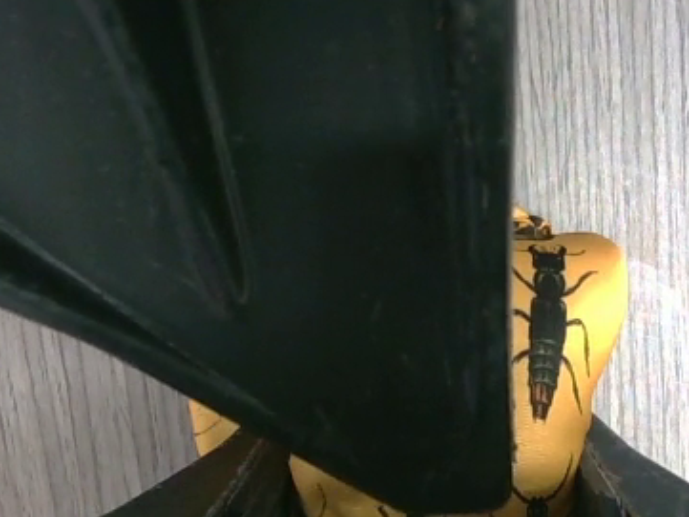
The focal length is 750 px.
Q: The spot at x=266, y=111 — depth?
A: Roughly 0.056 metres from the viewpoint.
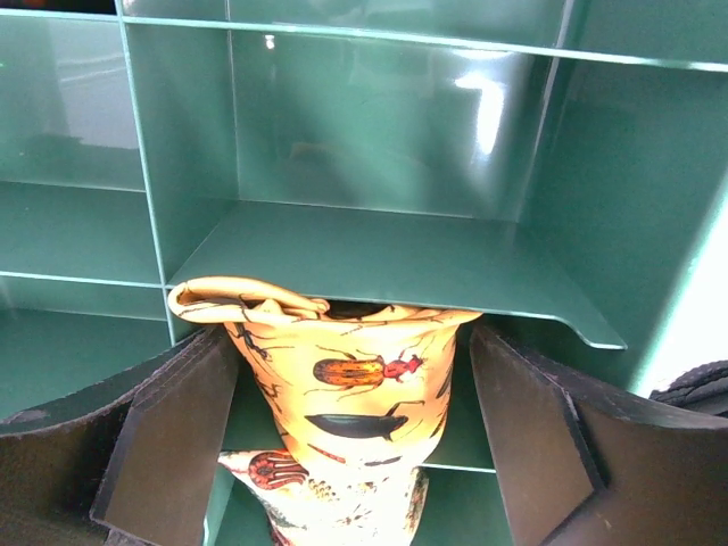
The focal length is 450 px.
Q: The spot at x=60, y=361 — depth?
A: Roughly 0.174 metres from the viewpoint.
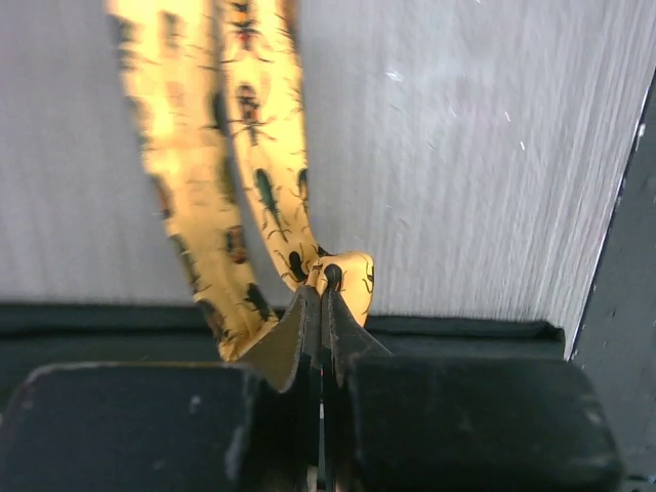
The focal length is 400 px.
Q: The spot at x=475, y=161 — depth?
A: Roughly 0.211 metres from the viewpoint.
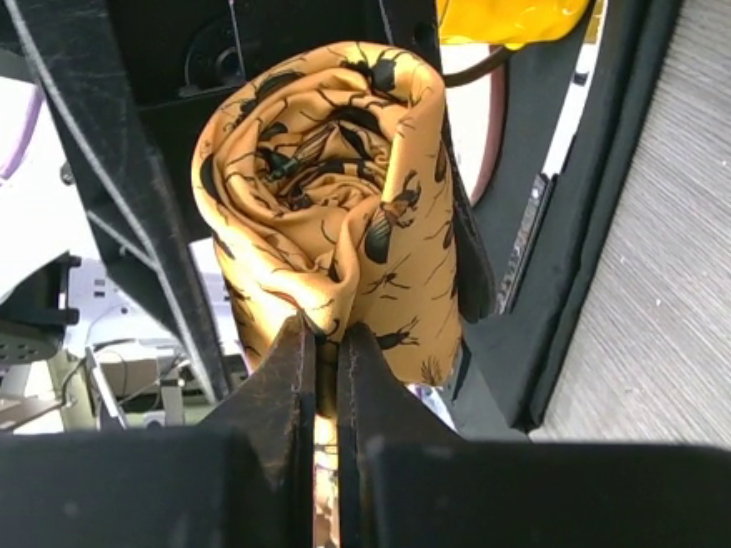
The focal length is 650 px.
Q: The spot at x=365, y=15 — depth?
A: Roughly 0.190 metres from the viewpoint.
